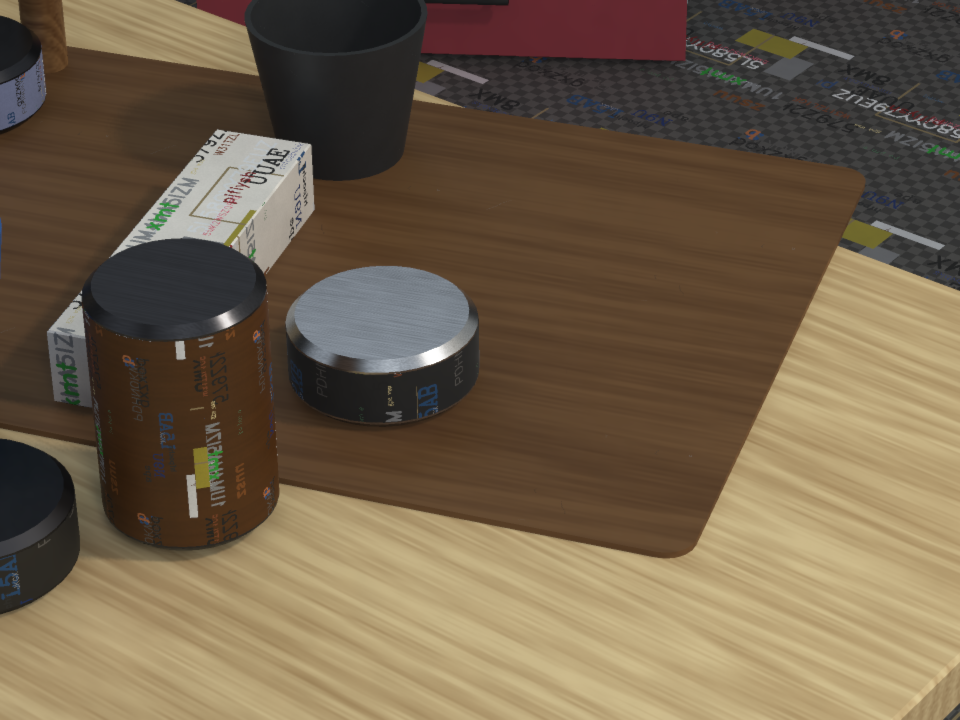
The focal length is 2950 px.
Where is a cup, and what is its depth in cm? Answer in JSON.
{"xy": [339, 88], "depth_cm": 142.4}
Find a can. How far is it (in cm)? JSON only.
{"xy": [382, 346], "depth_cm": 127.4}
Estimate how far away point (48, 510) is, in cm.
118.2
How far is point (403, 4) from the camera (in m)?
1.472
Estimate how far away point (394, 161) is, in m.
1.475
